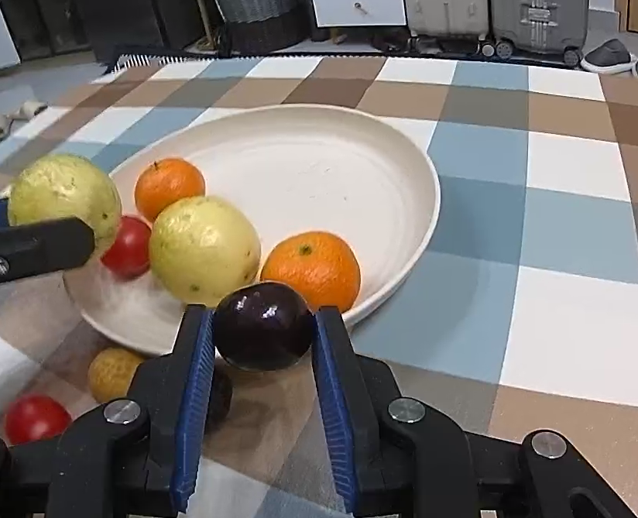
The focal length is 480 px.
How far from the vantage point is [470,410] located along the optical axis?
0.167 metres

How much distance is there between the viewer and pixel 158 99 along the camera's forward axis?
43.5cm

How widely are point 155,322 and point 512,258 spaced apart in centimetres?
17.3

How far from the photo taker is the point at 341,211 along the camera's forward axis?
25.7 centimetres

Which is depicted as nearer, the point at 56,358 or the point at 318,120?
the point at 56,358

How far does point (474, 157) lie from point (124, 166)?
0.731 ft

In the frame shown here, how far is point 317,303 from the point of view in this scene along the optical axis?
0.182 meters

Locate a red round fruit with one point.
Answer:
(127,246)

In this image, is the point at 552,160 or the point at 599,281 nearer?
the point at 599,281

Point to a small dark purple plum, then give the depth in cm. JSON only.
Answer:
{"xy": [264, 326], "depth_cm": 11.5}

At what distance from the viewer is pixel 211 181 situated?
0.971 ft

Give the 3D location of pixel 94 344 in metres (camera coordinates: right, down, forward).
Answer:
(-0.108, 0.045, 0.212)

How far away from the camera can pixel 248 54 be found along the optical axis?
6.379 feet

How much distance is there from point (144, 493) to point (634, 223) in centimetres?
25.8

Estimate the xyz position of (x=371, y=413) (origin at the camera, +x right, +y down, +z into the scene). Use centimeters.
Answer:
(1.0, 2.9, 8.5)

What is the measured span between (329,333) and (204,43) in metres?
2.398

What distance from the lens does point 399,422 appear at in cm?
8.3

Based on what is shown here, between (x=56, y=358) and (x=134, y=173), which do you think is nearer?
(x=56, y=358)

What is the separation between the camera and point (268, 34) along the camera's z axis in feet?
6.084
